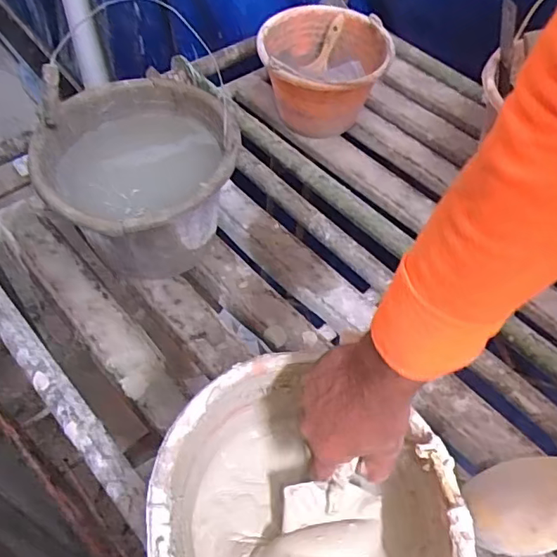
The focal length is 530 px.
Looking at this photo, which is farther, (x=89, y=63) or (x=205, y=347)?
(x=89, y=63)

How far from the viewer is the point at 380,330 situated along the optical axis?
40.1 cm

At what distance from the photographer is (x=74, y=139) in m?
0.803

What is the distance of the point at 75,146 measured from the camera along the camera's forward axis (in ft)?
2.622

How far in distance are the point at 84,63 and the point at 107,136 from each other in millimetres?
1873

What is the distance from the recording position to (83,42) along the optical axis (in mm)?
2337

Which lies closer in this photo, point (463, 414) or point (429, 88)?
point (463, 414)

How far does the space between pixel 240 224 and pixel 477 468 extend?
525 mm

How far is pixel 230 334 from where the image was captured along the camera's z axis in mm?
781

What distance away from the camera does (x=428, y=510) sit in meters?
0.504

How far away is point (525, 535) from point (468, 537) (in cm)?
22.9

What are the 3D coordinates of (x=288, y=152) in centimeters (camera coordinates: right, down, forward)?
(2.0, -24.6, 104.3)

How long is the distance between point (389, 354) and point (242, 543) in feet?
0.896

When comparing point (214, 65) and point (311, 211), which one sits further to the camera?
point (214, 65)

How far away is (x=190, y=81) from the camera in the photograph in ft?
3.892

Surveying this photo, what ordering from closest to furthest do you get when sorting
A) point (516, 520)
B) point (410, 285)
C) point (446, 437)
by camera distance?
point (410, 285) → point (516, 520) → point (446, 437)

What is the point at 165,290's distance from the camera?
0.824m

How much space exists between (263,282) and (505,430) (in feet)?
1.329

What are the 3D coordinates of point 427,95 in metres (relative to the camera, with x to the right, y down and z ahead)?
(0.326, -0.401, 1.164)

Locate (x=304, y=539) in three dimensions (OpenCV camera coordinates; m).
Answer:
(0.025, 0.246, 0.501)

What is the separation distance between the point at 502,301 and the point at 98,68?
2.524 metres

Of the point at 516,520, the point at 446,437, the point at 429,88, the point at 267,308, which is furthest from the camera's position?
the point at 429,88

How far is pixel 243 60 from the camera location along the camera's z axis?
1.285 meters
